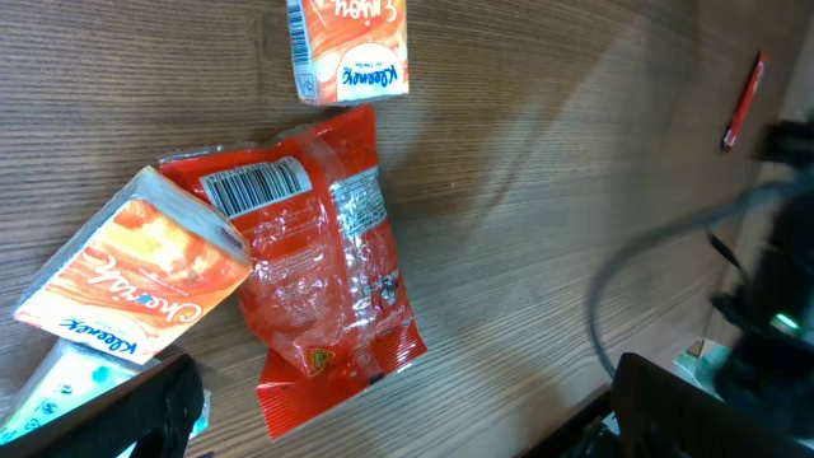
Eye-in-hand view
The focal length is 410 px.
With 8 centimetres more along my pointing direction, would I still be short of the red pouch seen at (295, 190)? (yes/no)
Yes.

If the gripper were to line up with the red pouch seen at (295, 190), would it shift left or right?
The answer is left.

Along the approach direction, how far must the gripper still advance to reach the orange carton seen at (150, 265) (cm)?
Approximately 6.0 centimetres.

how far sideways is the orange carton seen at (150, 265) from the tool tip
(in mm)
Probably 95 millimetres to the left.

